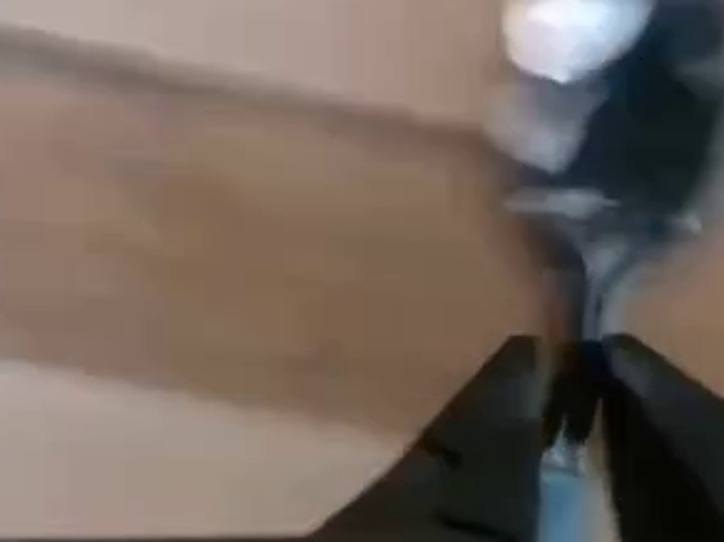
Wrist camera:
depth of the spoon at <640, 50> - 86 mm
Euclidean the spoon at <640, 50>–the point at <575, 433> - 49 mm
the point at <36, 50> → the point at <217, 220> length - 30 mm
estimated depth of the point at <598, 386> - 97 mm
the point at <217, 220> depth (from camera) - 108 mm
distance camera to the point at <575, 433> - 103 mm
